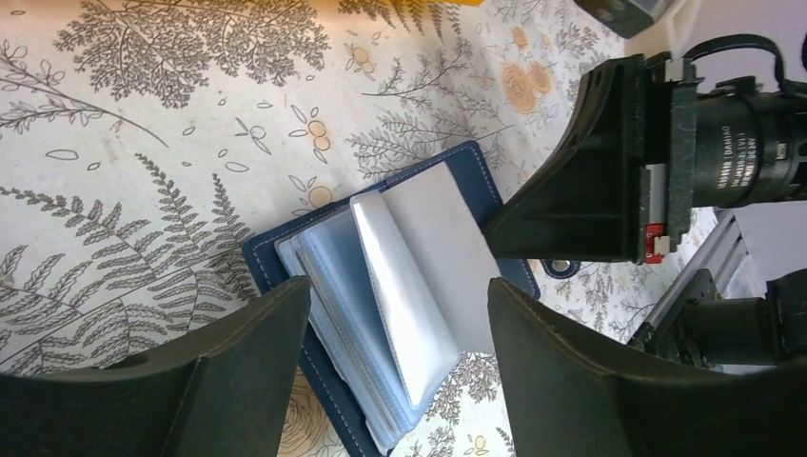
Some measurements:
How far ahead, along the approach direction, is the dark blue card holder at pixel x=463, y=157 from the gripper fingers?
1: 0.043 m
2: 0.095 m
2
lateral offset of the dark blue card holder from the gripper fingers?
1: left 0.034 m
2: right 0.034 m
2
